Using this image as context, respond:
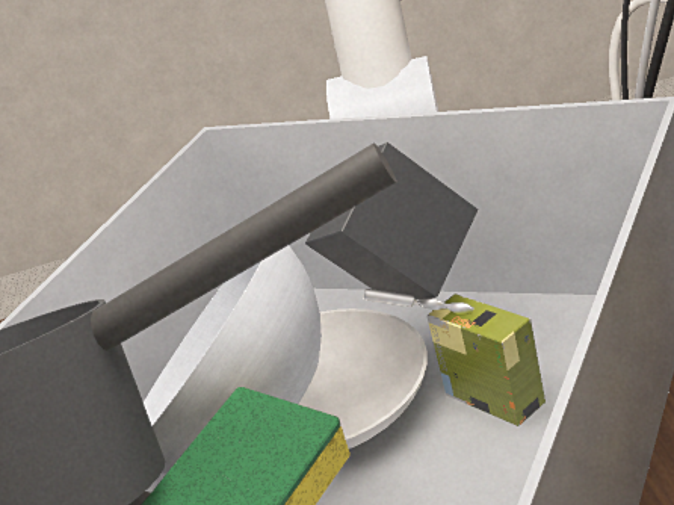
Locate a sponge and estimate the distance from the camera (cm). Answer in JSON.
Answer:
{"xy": [239, 493], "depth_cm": 53.3}

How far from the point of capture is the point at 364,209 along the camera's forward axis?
27.84 inches

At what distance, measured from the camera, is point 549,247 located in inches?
33.15

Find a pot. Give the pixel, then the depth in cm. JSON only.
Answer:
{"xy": [27, 418], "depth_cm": 47.7}

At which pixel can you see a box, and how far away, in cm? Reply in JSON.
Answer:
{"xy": [488, 359], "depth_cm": 71.9}

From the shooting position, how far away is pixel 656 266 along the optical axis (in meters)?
0.681

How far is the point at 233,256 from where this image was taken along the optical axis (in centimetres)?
50.3

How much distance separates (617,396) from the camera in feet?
1.926

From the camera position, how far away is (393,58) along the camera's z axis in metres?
0.937

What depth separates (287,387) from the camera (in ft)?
2.132

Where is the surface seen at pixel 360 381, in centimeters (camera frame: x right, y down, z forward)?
(1.9, 10.3, 82.0)

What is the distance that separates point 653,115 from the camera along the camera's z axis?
2.453 ft

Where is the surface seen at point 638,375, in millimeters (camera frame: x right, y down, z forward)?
(185, 76, 638)
